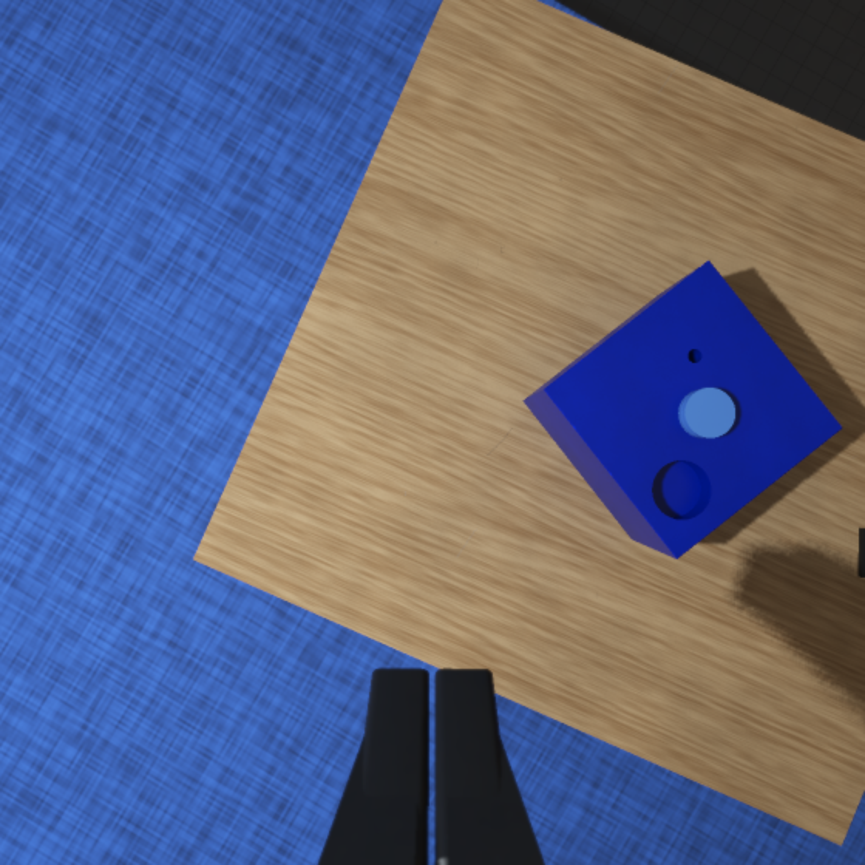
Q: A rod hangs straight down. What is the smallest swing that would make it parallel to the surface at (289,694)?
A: approx. 90°
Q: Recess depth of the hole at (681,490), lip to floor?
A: approx. 1.1 centimetres
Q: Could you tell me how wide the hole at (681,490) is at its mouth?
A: approx. 2.4 centimetres
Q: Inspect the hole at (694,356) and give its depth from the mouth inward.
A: approx. 1.0 centimetres
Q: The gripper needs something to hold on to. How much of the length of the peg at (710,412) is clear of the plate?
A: approx. 0.7 centimetres
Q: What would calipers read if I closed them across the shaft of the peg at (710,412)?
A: approx. 2.0 centimetres
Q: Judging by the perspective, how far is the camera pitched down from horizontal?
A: approx. 88°
